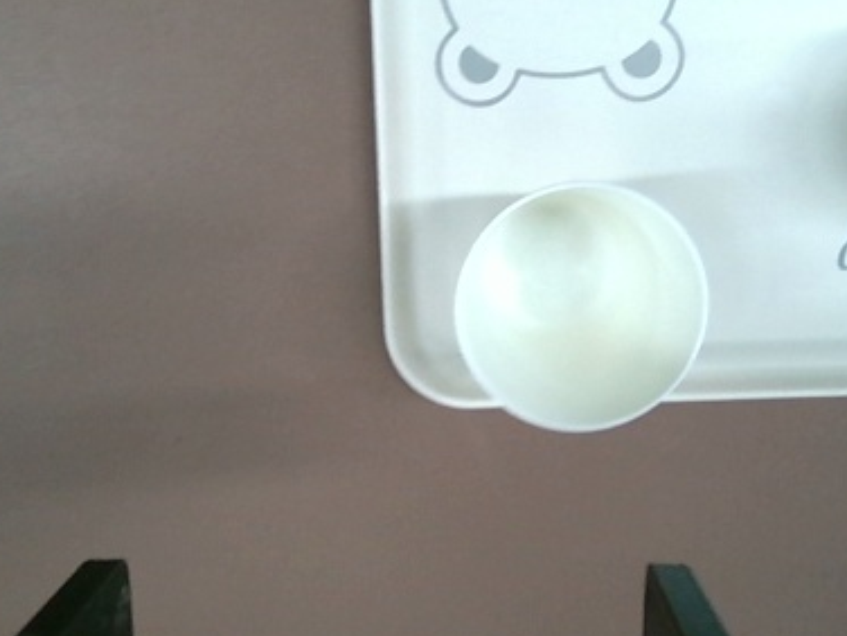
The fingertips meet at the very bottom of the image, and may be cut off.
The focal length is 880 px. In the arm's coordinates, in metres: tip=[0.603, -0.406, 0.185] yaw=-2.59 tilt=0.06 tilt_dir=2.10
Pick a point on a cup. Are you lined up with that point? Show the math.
Cup: at (582, 294)
Going straight down, the gripper lands at: (416, 373)
Gap right in the image ≈ 0.066 m
Gap up in the image ≈ 0.029 m
Image right, in the arm's axes = (cos(yaw), sin(yaw)) = (cos(-2.59), sin(-2.59)) = (-0.852, -0.524)
Image up, in the arm's axes = (-sin(yaw), cos(yaw)) = (0.524, -0.852)
Move = gap right * image right + gap up * image up = 0.066 * (-0.852, -0.524) + 0.029 * (0.524, -0.852) = (-0.041, -0.059) m
New position = tip + move = (0.603, -0.406) + (-0.041, -0.059) = (0.562, -0.465) m
Distance to move = sqrt((-0.041)^2 + (-0.059)^2) = 0.072 m
Lined up (within 0.02 m)? 0.072 >= 0.02, so no
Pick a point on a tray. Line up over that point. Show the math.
Tray: at (708, 5)
Going straight down, the gripper lands at: (416, 373)
Gap right in the image ≈ 0.112 m
Gap up in the image ≈ 0.139 m
Image right, in the arm's axes = (cos(yaw), sin(yaw)) = (cos(-2.59), sin(-2.59)) = (-0.852, -0.524)
Image up, in the arm's axes = (-sin(yaw), cos(yaw)) = (0.524, -0.852)
Move = gap right * image right + gap up * image up = 0.112 * (-0.852, -0.524) + 0.139 * (0.524, -0.852) = (-0.023, -0.177) m
New position = tip + move = (0.603, -0.406) + (-0.023, -0.177) = (0.580, -0.583) m
Distance to move = sqrt((-0.023)^2 + (-0.177)^2) = 0.178 m
Already lined up (within 0.02 m)? 0.178 >= 0.02, so no
